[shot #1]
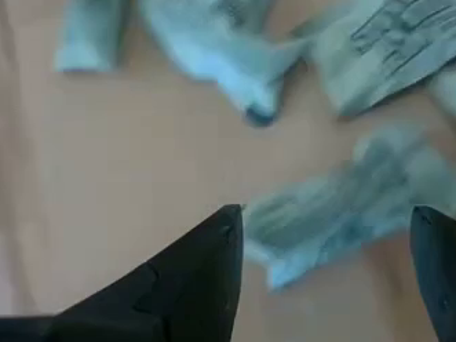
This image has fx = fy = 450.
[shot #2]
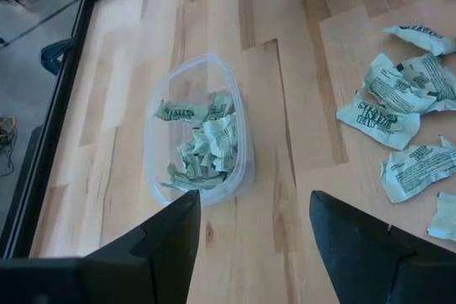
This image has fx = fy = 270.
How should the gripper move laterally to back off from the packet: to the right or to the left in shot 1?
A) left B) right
A
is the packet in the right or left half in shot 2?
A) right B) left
A
